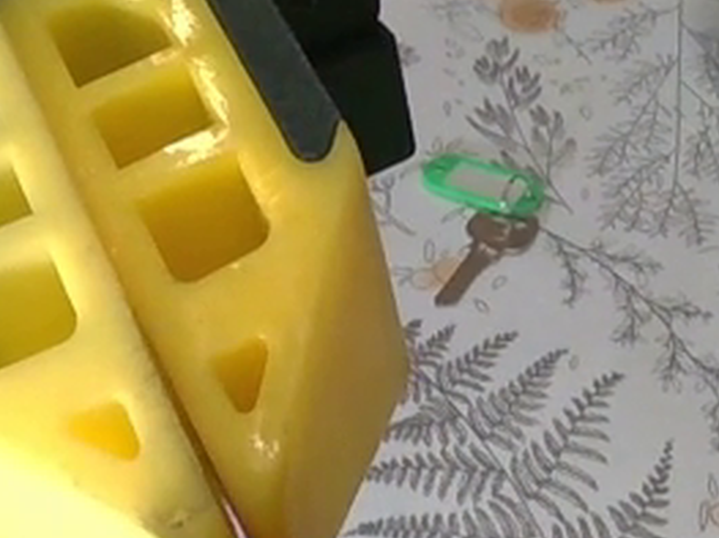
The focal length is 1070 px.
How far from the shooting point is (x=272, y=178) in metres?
0.099

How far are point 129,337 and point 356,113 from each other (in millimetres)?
81

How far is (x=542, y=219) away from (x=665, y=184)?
0.163ft

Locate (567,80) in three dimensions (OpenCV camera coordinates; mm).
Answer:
(88, -80, 449)

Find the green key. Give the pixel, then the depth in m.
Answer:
(468, 184), 0.407 m

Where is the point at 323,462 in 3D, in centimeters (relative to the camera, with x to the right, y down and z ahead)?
(-0.3, 1.7, 9.6)

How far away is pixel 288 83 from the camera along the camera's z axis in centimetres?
10.4

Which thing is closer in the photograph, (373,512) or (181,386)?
(181,386)

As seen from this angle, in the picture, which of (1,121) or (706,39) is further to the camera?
(706,39)

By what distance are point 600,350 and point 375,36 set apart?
0.706ft

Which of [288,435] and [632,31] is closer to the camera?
[288,435]

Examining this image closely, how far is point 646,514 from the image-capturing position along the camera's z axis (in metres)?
0.310

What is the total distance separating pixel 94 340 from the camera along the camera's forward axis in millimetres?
91

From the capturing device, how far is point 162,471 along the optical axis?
0.288 ft

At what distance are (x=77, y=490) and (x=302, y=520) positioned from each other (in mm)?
19

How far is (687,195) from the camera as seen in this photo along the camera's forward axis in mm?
396

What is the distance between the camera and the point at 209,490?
8.8 cm

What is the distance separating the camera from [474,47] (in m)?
0.471
